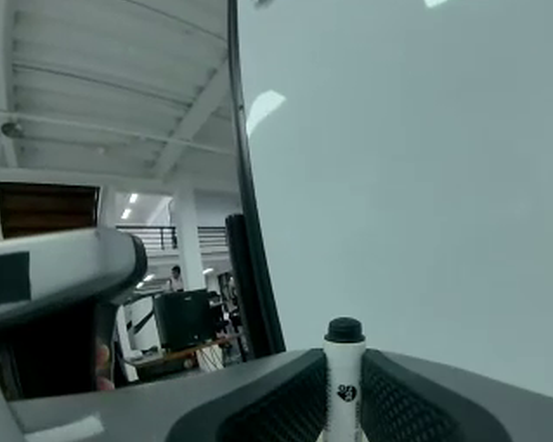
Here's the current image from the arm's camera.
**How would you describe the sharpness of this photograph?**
The image is somewhat soft, with little fine detail visible in the background.

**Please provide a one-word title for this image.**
Gripper

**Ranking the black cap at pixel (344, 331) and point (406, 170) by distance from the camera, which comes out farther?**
point (406, 170)

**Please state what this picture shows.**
The picture shows a black-and-white marker held between two dark textured gripper fingers in front of a large, glossy white board, with an indoor space containing a desk and a monitor in the background.

